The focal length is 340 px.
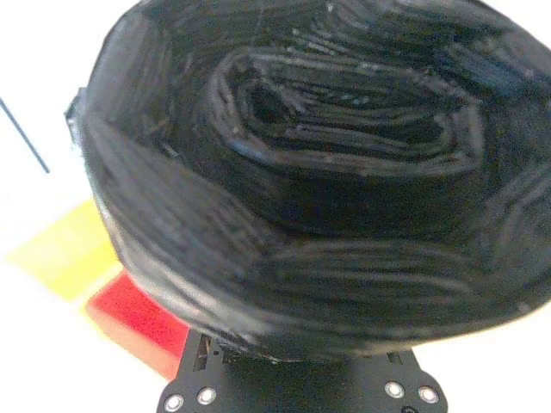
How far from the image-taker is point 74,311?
30.6cm

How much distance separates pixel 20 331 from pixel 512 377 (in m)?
0.497

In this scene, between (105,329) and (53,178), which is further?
(53,178)

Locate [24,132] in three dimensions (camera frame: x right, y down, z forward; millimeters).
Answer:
(-602, -176, 798)

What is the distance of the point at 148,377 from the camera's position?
31.3cm

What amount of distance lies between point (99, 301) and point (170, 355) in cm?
9.6

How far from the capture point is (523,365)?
0.850 feet

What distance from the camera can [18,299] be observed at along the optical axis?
0.431 m

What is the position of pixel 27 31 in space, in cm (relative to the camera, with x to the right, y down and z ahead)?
(-41.9, -29.5, 56.4)

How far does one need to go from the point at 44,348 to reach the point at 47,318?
0.042m

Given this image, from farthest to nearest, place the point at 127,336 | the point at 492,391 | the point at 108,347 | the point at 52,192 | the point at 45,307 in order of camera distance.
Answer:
the point at 52,192 → the point at 45,307 → the point at 108,347 → the point at 127,336 → the point at 492,391

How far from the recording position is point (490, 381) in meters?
0.255

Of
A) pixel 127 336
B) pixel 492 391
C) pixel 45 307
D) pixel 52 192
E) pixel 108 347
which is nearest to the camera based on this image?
pixel 492 391

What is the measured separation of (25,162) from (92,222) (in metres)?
0.532

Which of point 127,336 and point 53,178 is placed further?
point 53,178

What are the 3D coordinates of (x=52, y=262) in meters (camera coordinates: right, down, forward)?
(-0.297, 0.074, 0.442)

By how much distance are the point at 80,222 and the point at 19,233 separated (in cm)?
19.6

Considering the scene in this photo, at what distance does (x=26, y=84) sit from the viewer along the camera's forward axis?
0.661m

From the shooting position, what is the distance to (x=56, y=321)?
38.9 cm

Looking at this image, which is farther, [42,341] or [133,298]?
[42,341]

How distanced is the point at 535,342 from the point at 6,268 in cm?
55.3

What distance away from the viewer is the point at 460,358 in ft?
0.905

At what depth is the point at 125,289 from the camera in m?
0.316
